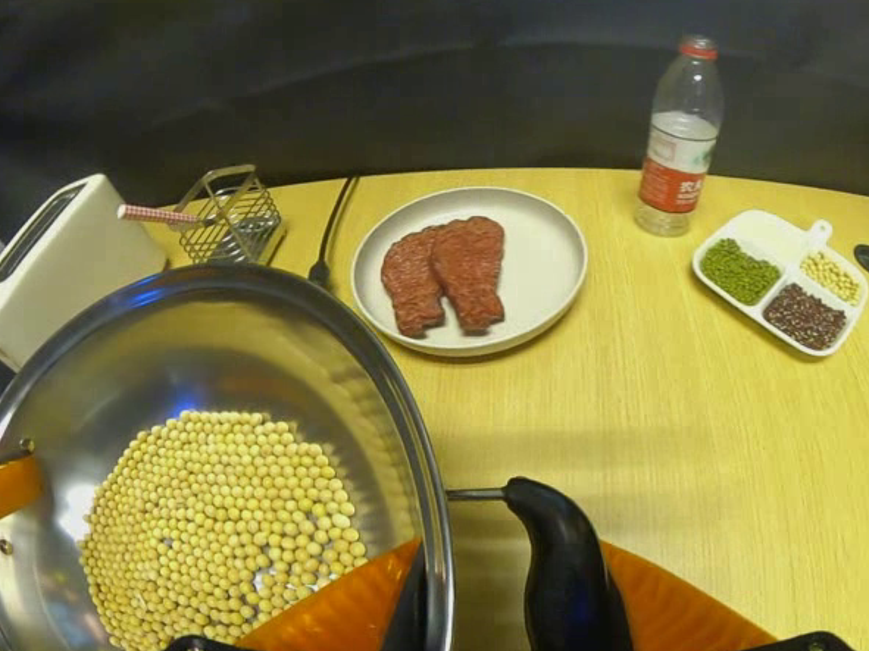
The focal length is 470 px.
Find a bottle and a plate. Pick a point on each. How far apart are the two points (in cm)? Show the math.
Bottle: at (678, 138), depth ≈ 34.4 cm
Plate: at (538, 256), depth ≈ 42.4 cm
Difference across the image ≈ 15.9 cm
Depth difference = 42.4 − 34.4 = 8.0 cm
Straight-line distance = √(difference across the image² + depth difference²) = √(15.9² + 8.0²) = 17.8 cm
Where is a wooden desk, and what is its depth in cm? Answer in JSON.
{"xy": [759, 462], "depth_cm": 29.4}
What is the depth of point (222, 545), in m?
0.170
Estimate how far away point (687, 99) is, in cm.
31.5
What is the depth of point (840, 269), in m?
0.377
